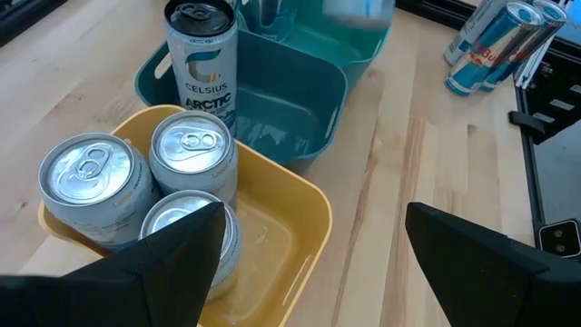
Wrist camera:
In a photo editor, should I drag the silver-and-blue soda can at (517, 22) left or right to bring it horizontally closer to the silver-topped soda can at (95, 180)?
Left.
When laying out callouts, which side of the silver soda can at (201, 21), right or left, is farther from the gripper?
Left.
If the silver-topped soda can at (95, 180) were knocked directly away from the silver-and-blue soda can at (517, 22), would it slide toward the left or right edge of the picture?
Left.
